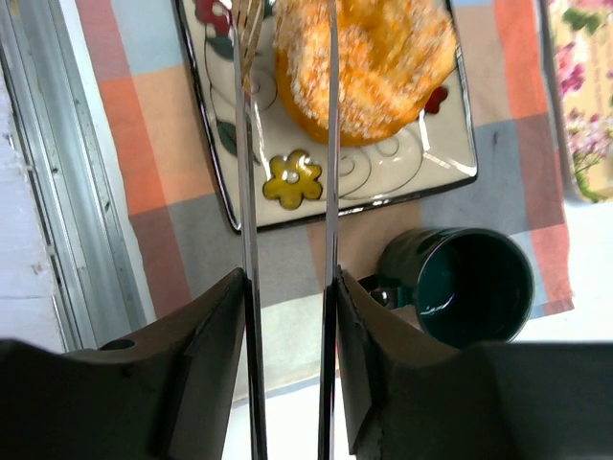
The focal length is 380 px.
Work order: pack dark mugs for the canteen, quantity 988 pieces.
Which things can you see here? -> A dark green mug, a flower-decorated plate, a round orange-brown food item, a checked cloth, part of another floral item and the gripper's prongs.
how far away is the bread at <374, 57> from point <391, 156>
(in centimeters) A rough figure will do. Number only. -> 9
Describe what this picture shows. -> A gripper's two long metal prongs reach over a checked cloth toward a flower-patterned plate with a round, orange-brown food item on it, with a dark mug nearby.
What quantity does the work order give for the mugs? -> 988 pieces
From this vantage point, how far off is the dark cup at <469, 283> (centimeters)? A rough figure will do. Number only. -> 32
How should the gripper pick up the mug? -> Grip it gently by the handle or the rim and keep it level in case there is something in it.
